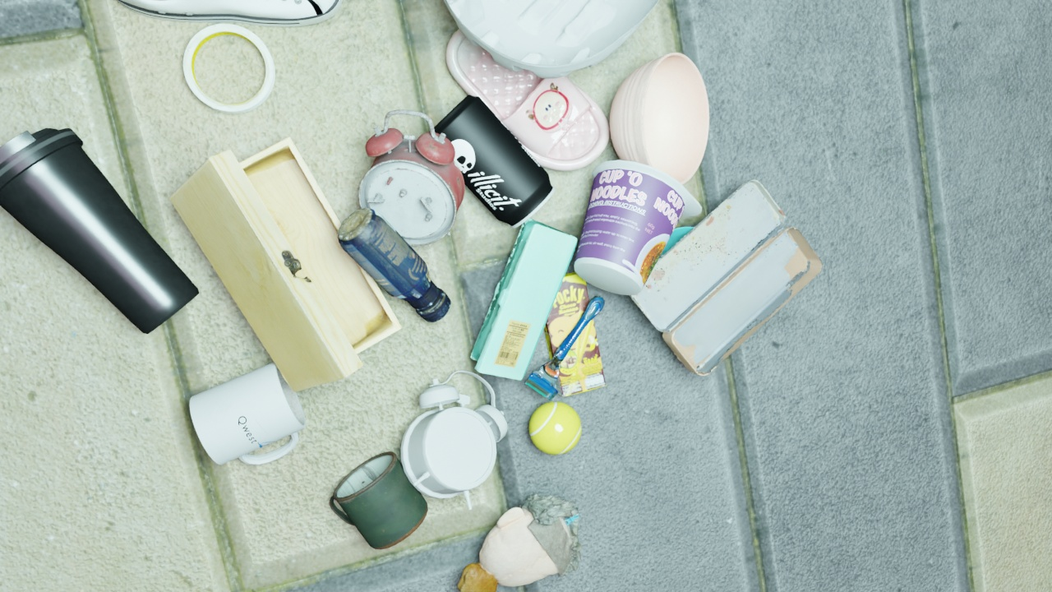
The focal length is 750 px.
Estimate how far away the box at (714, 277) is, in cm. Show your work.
Edges: (667, 345), (796, 229)
Physical size across the view ≈ 21.3 cm
Apparent size = sqrt((796 - 667)^2 + (345 - 229)^2) = 173 px
Depth = focal length * physical size / apparent size = 750 * 21.3 / 173 = 92.3 cm
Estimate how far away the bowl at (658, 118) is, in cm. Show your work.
Edges: (680, 53), (680, 183)
Physical size across the view ≈ 15.5 cm
Apparent size = 183 - 53 = 130 px
Depth = focal length * physical size / apparent size = 750 * 15.5 / 130 = 89.4 cm
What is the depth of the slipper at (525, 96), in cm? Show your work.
Edges: (456, 30), (591, 163)
Physical size across the view ≈ 22.3 cm
Apparent size = sqrt((591 - 456)^2 + (163 - 30)^2) = 190 px
Depth = focal length * physical size / apparent size = 750 * 22.3 / 190 = 88.0 cm
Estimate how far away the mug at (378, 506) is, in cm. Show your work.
Edges: (354, 468), (405, 538)
Physical size across the view ≈ 10.3 cm
Apparent size = sqrt((405 - 354)^2 + (538 - 468)^2) = 87 px
Depth = focal length * physical size / apparent size = 750 * 10.3 / 87 = 88.8 cm
